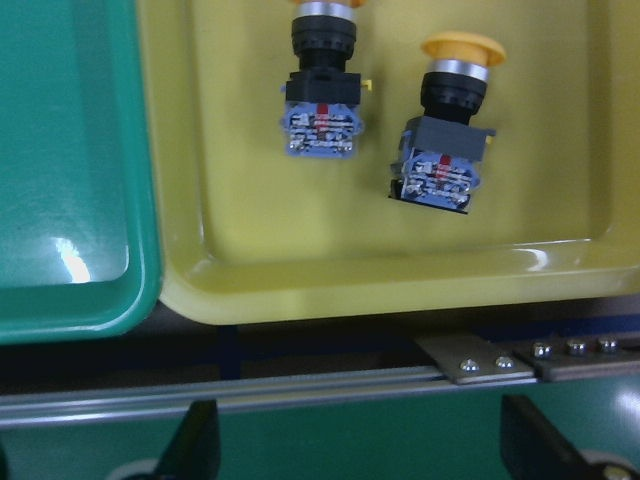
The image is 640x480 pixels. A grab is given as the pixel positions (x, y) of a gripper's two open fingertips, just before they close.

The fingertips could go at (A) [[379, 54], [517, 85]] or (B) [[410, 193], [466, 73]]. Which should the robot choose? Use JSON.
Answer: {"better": "A", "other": "too_narrow"}

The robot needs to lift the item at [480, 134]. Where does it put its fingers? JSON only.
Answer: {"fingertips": [[379, 116], [496, 143]]}

